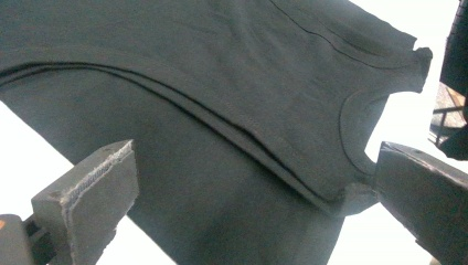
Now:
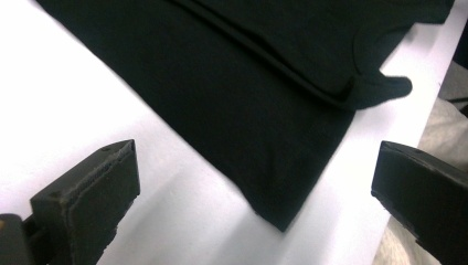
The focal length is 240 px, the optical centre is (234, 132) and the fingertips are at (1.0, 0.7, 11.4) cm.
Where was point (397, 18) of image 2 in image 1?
[380, 89]
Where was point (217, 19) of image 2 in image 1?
[205, 112]
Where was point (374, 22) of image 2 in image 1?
[359, 95]
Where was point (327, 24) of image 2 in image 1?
[313, 102]
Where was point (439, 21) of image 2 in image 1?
[418, 91]
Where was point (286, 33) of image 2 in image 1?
[274, 120]
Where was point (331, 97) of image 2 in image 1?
[323, 201]
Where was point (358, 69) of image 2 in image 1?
[346, 153]
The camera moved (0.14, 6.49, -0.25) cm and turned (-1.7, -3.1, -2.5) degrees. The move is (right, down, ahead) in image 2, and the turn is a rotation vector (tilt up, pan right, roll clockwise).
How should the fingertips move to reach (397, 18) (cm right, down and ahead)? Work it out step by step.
Match in image 1: (380, 89)
Lens distortion: small
With the camera's turn undone = (380, 89) rotated by (1.7, 3.1, 2.5) degrees = (401, 87)
Disparity in y = 87 - 18 = 69 px
Pixels from centre = 87 - 132 = -45 px
Depth = (focal length * move down - pixels from centre * move ahead) / disparity = (240 * 6.49 - (-45) * (-0.25)) / 69 = (1557.6 - 11.25) / 69 = 1546.35 / 69 = 22.4 cm
Right of the camera ≈ 15.4 cm
Down from the camera ≈ -10.8 cm
From the fingertips = (right, down, depth) - fingertips = (15.4, -10.8, 22.4) - (1.0, 0.7, 11.4) = (14.4, -11.5, 11.0) cm
Is that point where the fingertips would close? no
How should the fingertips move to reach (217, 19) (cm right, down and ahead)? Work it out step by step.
Match in image 1: (205, 112)
Lens distortion: small
With the camera's turn undone = (205, 112) rotated by (1.7, 3.1, 2.5) degrees = (219, 104)
Disparity in y = 104 - 19 = 85 px
Pixels from centre = 104 - 132 = -28 px
Depth = (focal length * move down - pixels from centre * move ahead) / disparity = (240 * 6.49 - (-28) * (-0.25)) / 85 = (1557.6 - 7) / 85 = 1550.6 / 85 = 18.2 cm
Right of the camera = (x - centre x) * depth / focal length = (217 - 234) * 18.2 / 240 = -1.3 cm
Down from the camera = (y - centre y) * depth / focal length = (19 - 132) * 18.2 / 240 = -8.6 cm
From the fingertips = (right, down, depth) - fingertips = (-1.3, -8.6, 18.2) - (1.0, 0.7, 11.4) = (-2.3, -9.3, 6.8) cm
Is that point where the fingertips would close? no
